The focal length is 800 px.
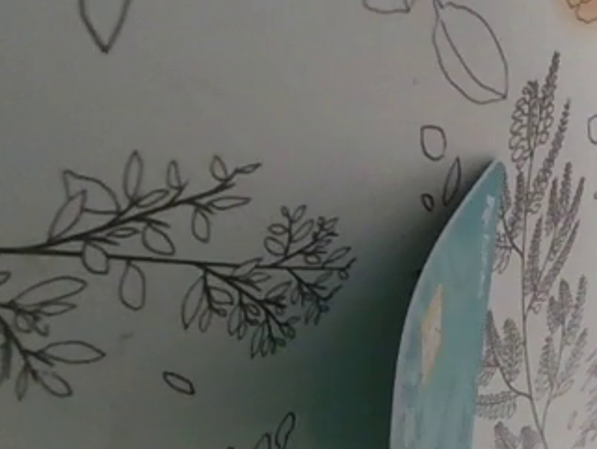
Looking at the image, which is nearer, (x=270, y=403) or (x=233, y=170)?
(x=233, y=170)

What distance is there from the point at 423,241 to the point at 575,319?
0.210 feet

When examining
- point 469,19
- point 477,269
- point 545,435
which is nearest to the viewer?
point 469,19

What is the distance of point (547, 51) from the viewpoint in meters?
0.104

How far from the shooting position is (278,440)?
103 millimetres

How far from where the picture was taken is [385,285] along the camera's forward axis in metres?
0.103

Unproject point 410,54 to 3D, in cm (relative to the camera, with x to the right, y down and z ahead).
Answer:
(1.2, -1.8, 8.6)

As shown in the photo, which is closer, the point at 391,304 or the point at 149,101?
the point at 149,101

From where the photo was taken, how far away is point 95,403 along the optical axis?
0.262 feet

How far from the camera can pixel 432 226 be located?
0.342 feet

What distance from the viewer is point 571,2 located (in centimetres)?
10.3

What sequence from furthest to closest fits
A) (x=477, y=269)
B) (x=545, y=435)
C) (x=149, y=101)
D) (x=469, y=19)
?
(x=545, y=435) > (x=477, y=269) > (x=469, y=19) > (x=149, y=101)

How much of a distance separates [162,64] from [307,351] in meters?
0.044

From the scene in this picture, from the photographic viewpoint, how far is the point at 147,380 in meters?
0.083

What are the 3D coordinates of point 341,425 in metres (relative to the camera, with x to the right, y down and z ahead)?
(0.006, 0.028, 0.111)

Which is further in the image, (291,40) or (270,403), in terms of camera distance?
(270,403)

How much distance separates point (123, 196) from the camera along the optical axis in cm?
7.1

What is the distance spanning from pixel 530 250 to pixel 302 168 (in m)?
0.058

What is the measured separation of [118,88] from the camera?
0.066m

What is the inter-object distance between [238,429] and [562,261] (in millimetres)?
70

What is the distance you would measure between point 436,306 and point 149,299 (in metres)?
0.039

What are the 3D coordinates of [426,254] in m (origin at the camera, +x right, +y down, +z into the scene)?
(0.017, 0.004, 0.106)

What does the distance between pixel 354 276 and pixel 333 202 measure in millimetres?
13
